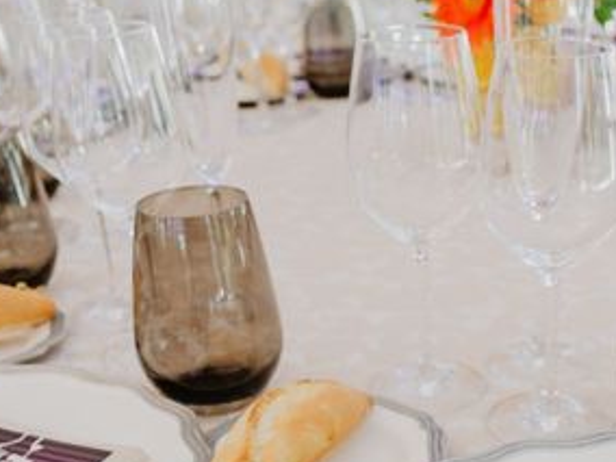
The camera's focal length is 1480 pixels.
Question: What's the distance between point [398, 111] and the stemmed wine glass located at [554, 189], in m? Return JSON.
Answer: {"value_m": 0.087}

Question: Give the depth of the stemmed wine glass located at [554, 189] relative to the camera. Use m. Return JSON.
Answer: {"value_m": 0.681}

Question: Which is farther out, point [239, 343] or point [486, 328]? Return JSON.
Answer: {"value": "point [486, 328]"}

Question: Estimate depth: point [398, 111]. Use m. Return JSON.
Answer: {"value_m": 0.705}

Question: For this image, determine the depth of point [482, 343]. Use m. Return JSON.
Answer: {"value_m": 0.800}

